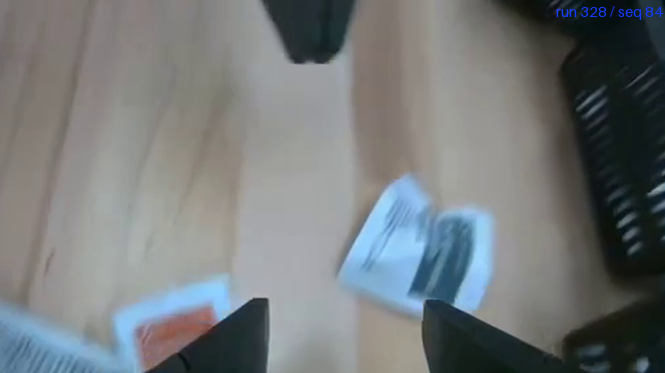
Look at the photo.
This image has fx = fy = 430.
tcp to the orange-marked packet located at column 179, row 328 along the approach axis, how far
0.9 centimeters
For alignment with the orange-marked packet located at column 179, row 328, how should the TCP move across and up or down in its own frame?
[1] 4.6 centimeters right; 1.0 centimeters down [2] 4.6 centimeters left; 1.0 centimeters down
2
